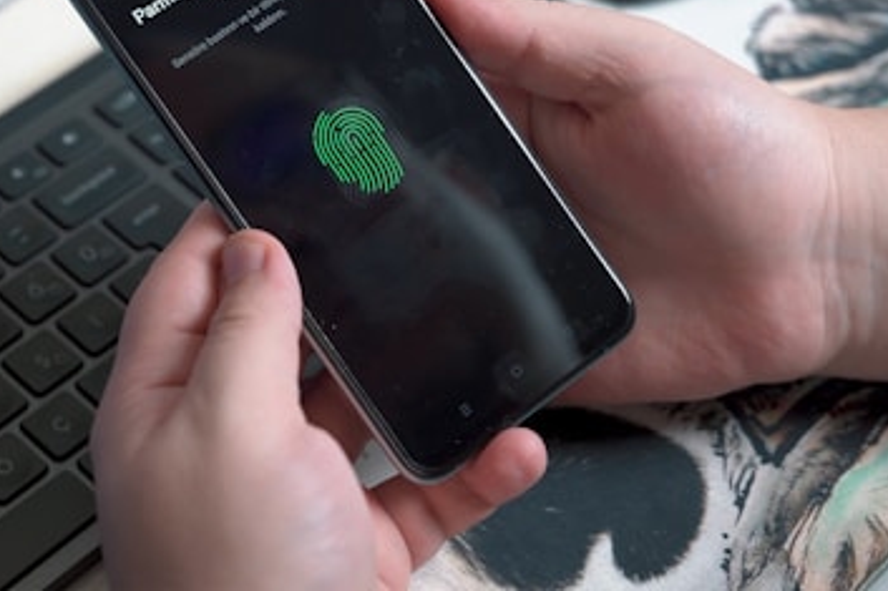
i need the depth for the surface at (755, 262)
Answer:
Estimated at 73.8 centimetres.
Could you estimate how far the keyboard key at (89, 187) is from the camera?
Answer:
The keyboard key at (89, 187) sits about 76.6 centimetres away.
In this picture, how far from the camera is the black smartphone at (345, 137)?
Answer:
Somewhere near 71.0 centimetres.
how far is the keyboard key at (89, 187) from the black smartphone at (345, 137) in real life
Answer:
Just about 9.0 centimetres.
From the camera, how far is the surface at (401, 368)?
Answer:
70.1 centimetres.
Check: the surface at (401, 325) nearer than 100 centimetres to camera? Answer yes or no.
Answer:
yes
